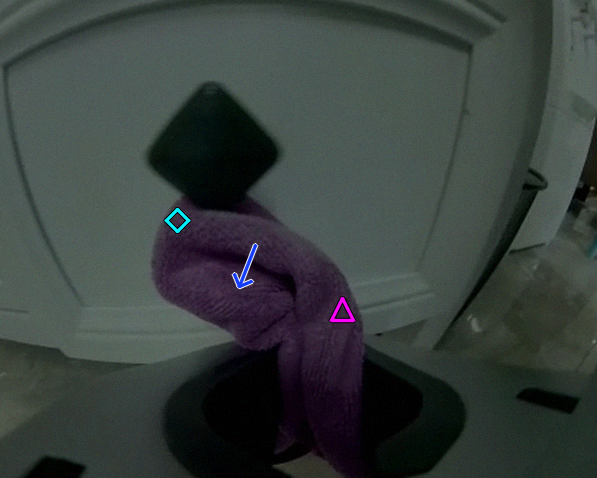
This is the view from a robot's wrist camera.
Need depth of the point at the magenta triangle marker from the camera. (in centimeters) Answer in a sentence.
The point at the magenta triangle marker is at a depth of 6cm.

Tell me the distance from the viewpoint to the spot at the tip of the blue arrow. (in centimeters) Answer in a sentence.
Measured from the camera, the spot at the tip of the blue arrow is 7cm away.

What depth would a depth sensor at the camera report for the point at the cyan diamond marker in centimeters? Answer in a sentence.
The image puts the point at the cyan diamond marker at a depth of 7cm.

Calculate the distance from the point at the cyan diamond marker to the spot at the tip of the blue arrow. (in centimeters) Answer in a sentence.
The real-world distance between the point at the cyan diamond marker and the spot at the tip of the blue arrow is approximately 3cm.

